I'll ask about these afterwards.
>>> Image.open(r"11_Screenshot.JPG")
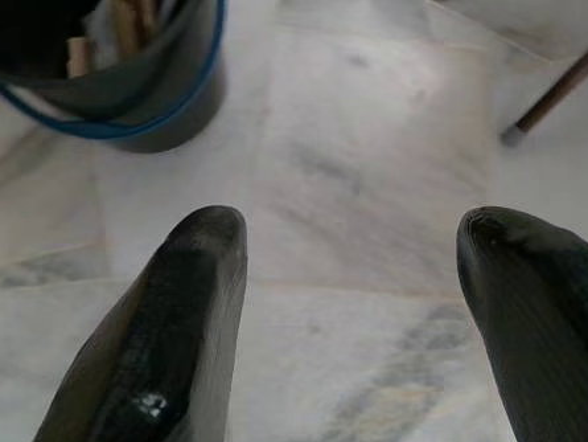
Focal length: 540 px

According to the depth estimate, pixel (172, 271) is 3 in from the camera.
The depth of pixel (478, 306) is 4 in.
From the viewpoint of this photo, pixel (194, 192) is 30 in away.
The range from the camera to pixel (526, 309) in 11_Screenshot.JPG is 3 in.
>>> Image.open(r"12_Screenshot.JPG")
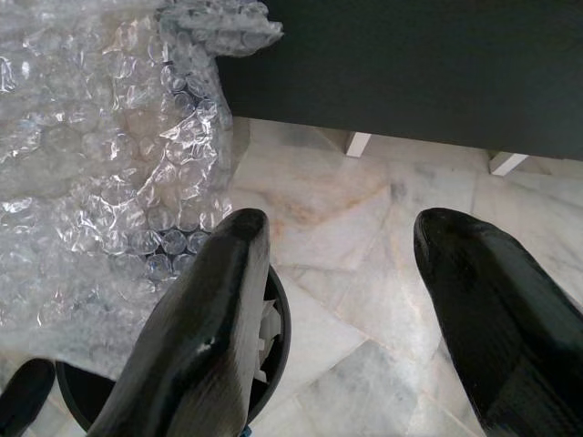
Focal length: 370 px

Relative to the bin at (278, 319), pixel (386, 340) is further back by 11 in.
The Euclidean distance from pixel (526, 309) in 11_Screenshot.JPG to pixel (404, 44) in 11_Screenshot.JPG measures 32 in.
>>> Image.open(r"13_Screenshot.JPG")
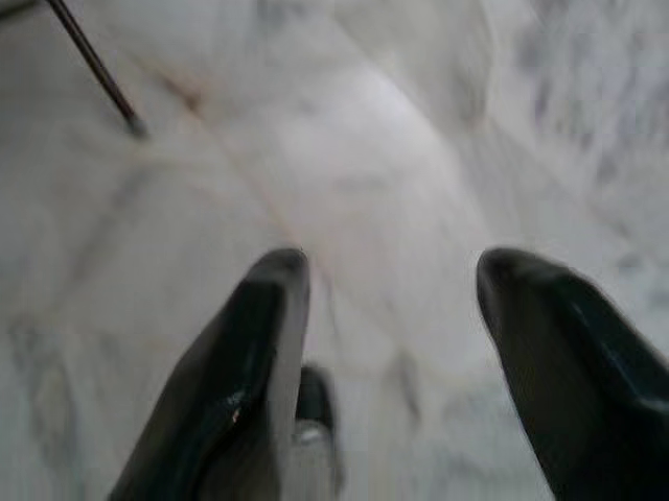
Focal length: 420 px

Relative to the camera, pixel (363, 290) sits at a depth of 26 in.
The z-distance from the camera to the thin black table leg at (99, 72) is 32 in.
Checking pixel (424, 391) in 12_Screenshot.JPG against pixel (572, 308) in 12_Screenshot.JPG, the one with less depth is pixel (572, 308) in 12_Screenshot.JPG.
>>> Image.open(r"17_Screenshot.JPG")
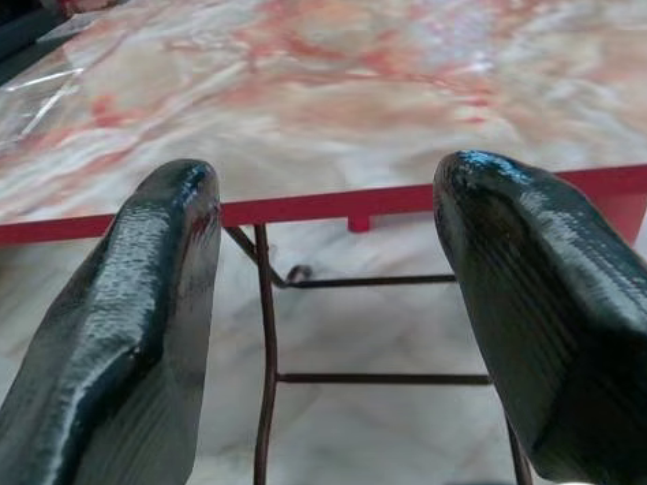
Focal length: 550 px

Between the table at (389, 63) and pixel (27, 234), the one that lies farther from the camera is the table at (389, 63).
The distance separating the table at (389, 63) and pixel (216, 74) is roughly 7 in.
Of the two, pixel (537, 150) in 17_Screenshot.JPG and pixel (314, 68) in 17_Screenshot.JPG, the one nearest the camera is pixel (537, 150) in 17_Screenshot.JPG.
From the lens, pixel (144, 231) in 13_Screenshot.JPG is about 32 in away.
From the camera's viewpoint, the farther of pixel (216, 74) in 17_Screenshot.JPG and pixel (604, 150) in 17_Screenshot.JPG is pixel (216, 74) in 17_Screenshot.JPG.
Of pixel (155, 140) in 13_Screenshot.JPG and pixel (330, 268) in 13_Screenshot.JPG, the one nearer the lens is pixel (330, 268) in 13_Screenshot.JPG.
